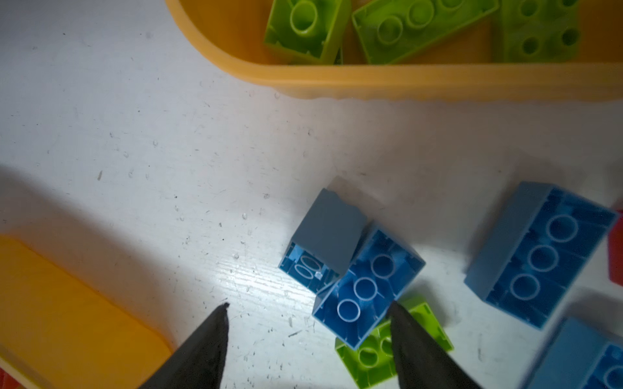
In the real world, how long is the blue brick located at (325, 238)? 5.8 cm
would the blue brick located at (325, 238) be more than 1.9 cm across yes
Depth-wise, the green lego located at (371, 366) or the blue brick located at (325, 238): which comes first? the blue brick
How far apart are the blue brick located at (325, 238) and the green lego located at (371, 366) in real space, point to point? 8.9 cm
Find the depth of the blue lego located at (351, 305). 13.2 cm
